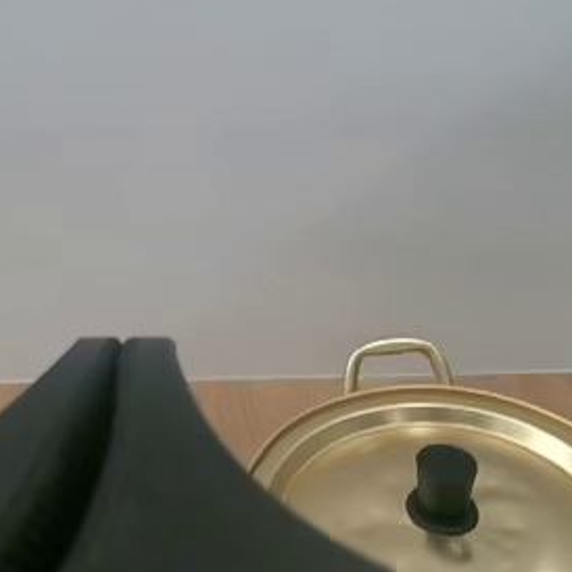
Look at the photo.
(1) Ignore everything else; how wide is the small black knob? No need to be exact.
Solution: Probably around 2 centimeters.
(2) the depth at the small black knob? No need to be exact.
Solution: 31 centimeters, roughly.
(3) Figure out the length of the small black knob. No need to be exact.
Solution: It measures roughly 3 centimeters.
